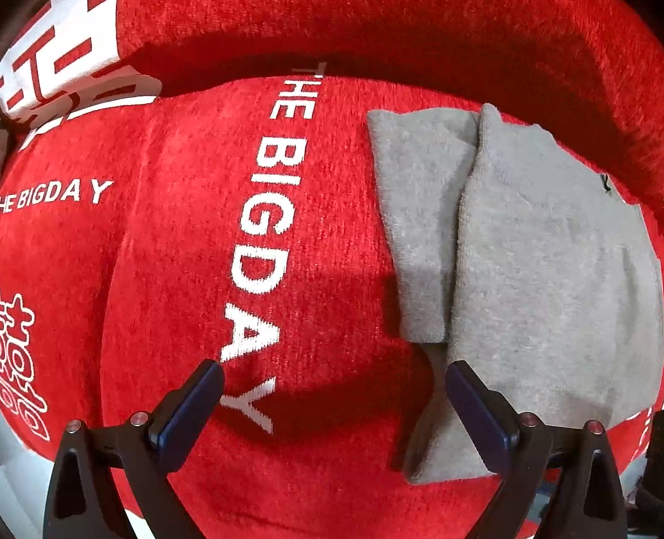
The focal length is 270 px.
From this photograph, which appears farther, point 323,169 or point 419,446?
point 323,169

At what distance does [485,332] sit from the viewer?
0.14 meters

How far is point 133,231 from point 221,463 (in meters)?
0.19

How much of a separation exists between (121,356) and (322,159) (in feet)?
0.70

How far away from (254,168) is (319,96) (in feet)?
0.30

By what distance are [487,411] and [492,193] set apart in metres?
0.16

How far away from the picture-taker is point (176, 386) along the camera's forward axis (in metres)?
0.14

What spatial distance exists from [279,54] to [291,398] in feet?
0.90

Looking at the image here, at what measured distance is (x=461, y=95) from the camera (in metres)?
0.21

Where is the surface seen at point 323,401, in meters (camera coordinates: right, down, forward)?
(-0.005, 0.076, 0.142)

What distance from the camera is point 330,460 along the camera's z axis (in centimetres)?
13.5

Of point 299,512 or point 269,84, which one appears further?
point 269,84

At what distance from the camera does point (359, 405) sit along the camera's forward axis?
142 millimetres

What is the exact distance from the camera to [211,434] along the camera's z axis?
0.452ft

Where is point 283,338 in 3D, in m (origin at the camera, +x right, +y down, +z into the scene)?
(-0.028, 0.039, 0.150)

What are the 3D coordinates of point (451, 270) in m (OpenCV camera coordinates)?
(0.070, 0.000, 0.148)

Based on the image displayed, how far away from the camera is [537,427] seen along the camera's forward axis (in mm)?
53

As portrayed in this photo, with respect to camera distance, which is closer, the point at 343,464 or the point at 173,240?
the point at 343,464

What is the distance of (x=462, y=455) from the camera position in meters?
0.11

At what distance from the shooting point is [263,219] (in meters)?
0.17

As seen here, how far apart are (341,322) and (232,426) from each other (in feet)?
0.31
